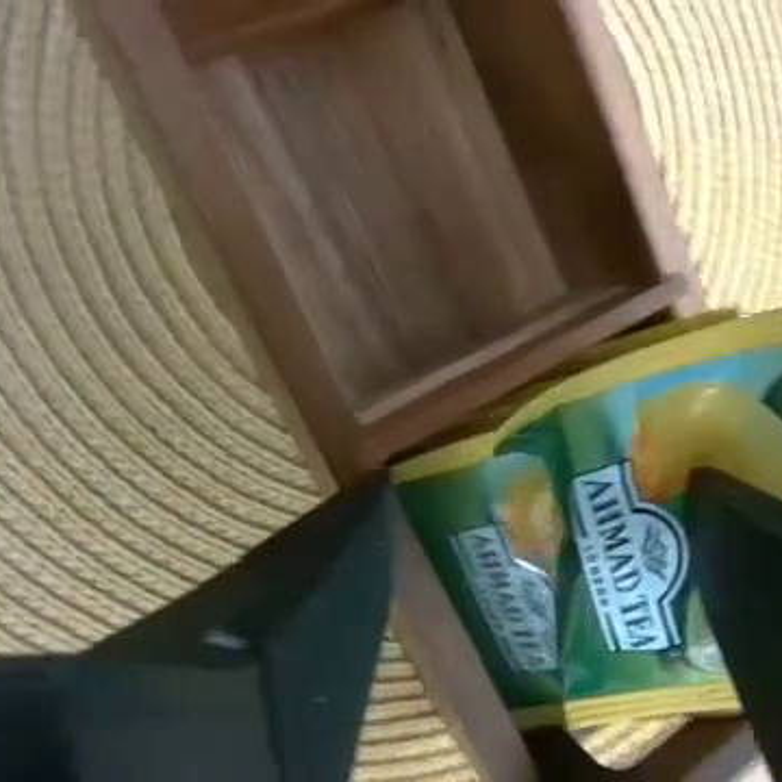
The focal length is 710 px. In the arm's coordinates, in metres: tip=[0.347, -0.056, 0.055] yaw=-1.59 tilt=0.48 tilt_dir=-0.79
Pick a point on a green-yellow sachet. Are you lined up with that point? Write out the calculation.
Green-yellow sachet: at (765, 435)
Where the gripper would land: (561, 511)
Gap right in the picture ~ 0.022 m
Gap up in the picture ~ 0.012 m
Picture right, in the arm's axes = (cos(yaw), sin(yaw)) = (cos(-1.59), sin(-1.59)) = (-0.019, -1.000)
Picture up, in the arm's axes = (-sin(yaw), cos(yaw)) = (1.000, -0.019)
Move = gap right * picture right + gap up * picture up = 0.022 * (-0.019, -1.000) + 0.012 * (1.000, -0.019) = (0.012, -0.022) m
Target = tip + move = (0.347, -0.056) + (0.012, -0.022) = (0.359, -0.078) m
Distance to move = sqrt(0.012**2 + (-0.022)**2) = 0.025 m
Lined up (within 0.02 m)? 0.025 >= 0.02, so no
